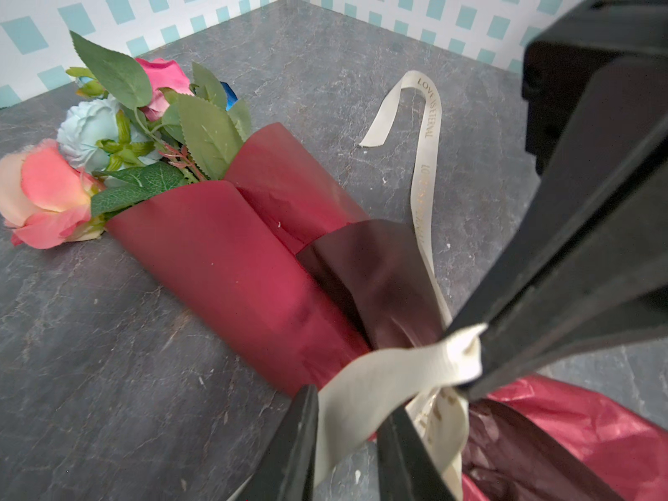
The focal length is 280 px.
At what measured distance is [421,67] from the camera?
1.495ft

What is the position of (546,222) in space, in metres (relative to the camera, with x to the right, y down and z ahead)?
(0.048, -0.006, 0.061)

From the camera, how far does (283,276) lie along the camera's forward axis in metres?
0.17

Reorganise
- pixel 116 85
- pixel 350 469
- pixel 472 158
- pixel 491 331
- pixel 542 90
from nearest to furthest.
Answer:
pixel 491 331
pixel 542 90
pixel 350 469
pixel 116 85
pixel 472 158

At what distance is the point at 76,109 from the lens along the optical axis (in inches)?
8.71

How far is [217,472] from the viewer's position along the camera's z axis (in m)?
0.16

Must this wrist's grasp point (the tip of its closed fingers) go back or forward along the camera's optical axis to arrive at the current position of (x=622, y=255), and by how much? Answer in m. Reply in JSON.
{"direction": "back", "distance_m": 0.044}

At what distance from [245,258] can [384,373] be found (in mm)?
115

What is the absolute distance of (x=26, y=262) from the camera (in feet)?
0.74

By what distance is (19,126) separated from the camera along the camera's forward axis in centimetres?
30.8

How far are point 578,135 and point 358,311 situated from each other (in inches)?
4.65

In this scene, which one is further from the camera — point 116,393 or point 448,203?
point 448,203

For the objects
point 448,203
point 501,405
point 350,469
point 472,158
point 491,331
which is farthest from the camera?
point 472,158

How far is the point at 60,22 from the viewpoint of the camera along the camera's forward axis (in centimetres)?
36.1

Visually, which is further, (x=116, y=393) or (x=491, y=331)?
(x=116, y=393)

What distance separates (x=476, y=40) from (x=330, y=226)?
1.861ft

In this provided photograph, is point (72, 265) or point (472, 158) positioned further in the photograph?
point (472, 158)

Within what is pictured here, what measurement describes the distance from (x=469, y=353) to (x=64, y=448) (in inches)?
8.82

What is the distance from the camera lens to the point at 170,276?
0.19 metres

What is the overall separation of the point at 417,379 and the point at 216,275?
0.442ft

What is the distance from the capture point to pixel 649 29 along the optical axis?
0.06 m

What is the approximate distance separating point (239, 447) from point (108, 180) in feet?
0.69

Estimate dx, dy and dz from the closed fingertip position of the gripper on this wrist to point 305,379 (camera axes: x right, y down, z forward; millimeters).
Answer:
(-18, 16, 56)

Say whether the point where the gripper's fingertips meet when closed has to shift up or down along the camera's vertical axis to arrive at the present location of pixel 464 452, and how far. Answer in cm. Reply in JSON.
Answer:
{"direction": "down", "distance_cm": 4.5}

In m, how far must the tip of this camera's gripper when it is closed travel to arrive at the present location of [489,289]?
0.06

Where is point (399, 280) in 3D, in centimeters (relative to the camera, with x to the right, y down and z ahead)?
(3.7, 1.6, 15.7)

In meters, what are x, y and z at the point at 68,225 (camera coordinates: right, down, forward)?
(-0.188, -0.017, 0.208)
